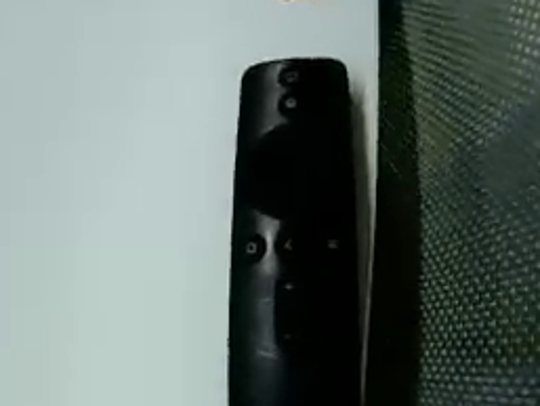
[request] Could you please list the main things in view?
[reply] A remote control, a pale surface and a dark mesh
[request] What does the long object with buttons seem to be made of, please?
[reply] Plastic
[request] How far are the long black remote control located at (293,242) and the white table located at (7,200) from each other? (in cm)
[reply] Approximately 13.1 cm.
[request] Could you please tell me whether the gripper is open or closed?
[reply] Can't tell; no gripper is clearly visible
